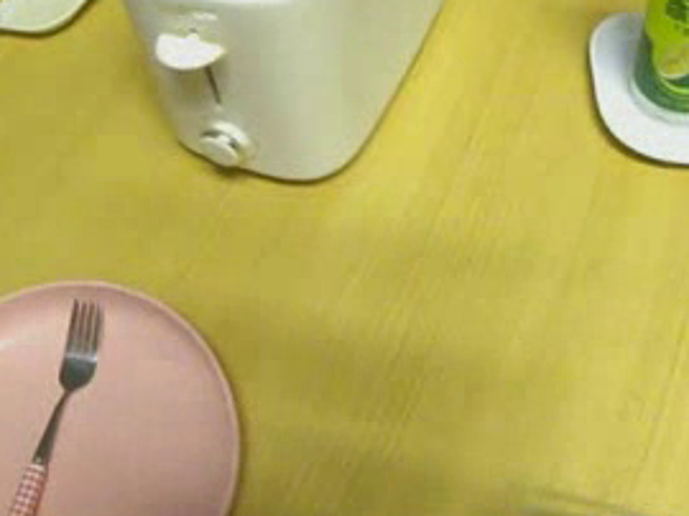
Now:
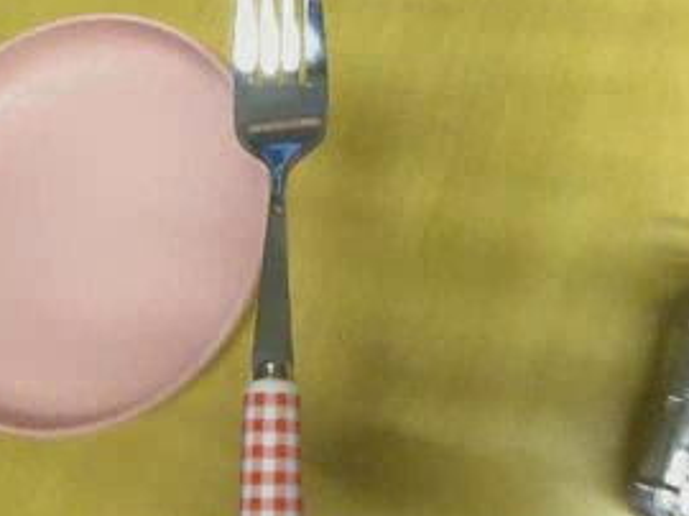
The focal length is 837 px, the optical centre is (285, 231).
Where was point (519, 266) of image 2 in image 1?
out of view
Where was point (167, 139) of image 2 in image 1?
[141, 397]
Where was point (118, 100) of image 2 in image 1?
[103, 356]
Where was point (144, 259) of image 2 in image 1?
[106, 492]
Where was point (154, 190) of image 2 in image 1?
[120, 435]
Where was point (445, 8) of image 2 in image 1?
[382, 304]
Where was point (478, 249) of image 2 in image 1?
[385, 511]
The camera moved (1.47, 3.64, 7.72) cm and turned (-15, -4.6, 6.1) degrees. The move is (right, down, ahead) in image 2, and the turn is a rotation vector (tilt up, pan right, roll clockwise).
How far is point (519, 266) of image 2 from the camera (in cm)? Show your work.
Match in image 1: out of view, so can't triangulate
Depth by eye ≈ 31.7 cm
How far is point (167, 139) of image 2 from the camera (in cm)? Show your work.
Match in image 1: (141, 397)
Lens distortion: too large to triangulate
Depth by eye ≈ 37.5 cm
